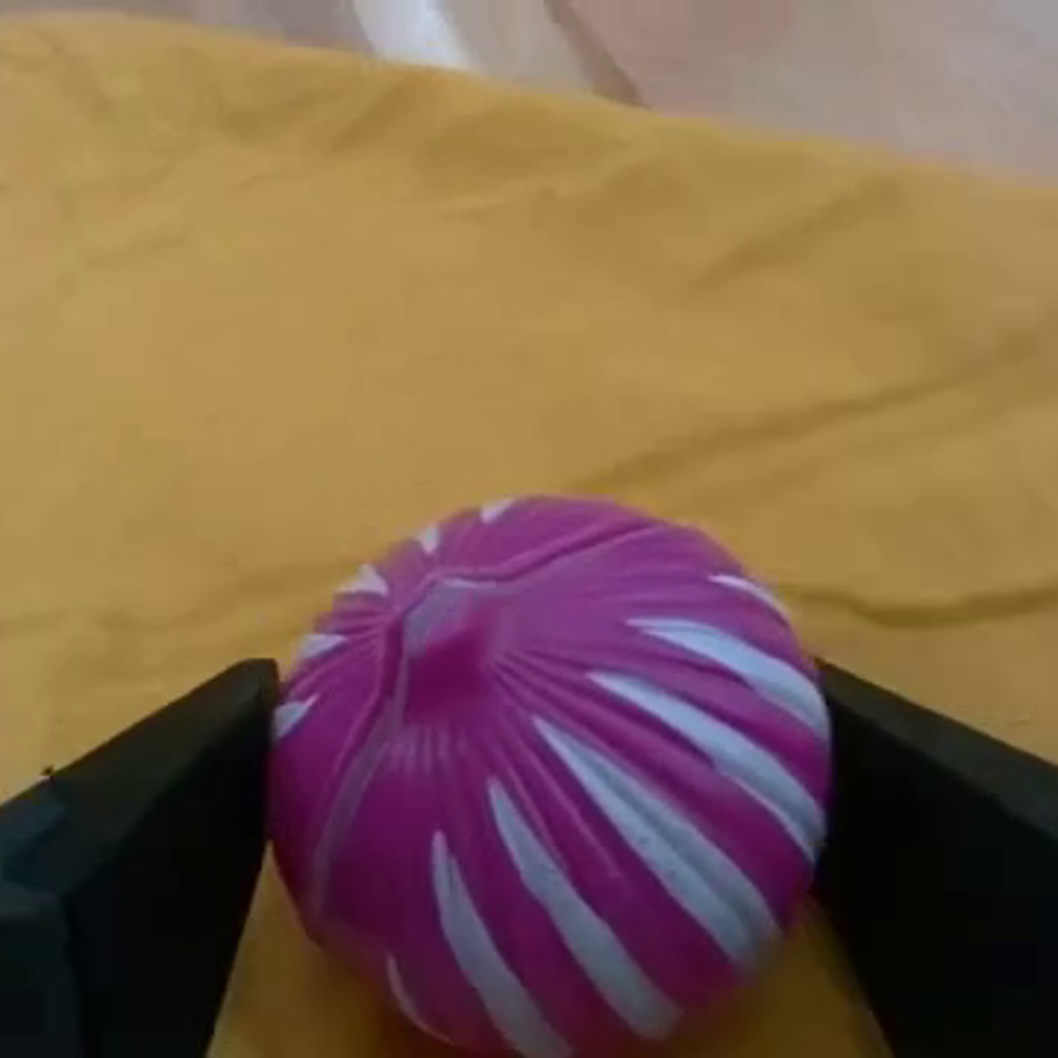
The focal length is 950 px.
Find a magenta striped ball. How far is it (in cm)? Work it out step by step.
Pixel: (553, 762)
Endpoints: (274, 777), (827, 777)
Size in the image = 827 − 274 = 553 px
True size ≈ 5.0 cm
Depth = focal length × true size ÷ size in the image = 950 × 5.0 ÷ 553 = 8.6 cm
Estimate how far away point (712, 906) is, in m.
0.078
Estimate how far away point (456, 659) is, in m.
0.085
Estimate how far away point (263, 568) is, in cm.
13.9
